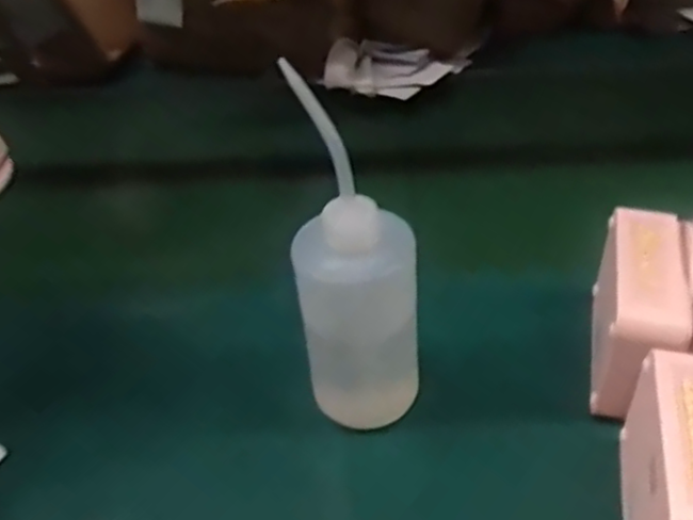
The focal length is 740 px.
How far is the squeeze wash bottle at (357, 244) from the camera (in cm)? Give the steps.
Opposite edges: (309, 87), (331, 419)
Actual span: about 20.7 cm
Span in the image = sqrt((331 - 309)^2 + (419 - 87)^2) = 333 px
Distance from the camera = focal length * actual span / span in the image = 740 * 20.7 / 333 = 46.0 cm
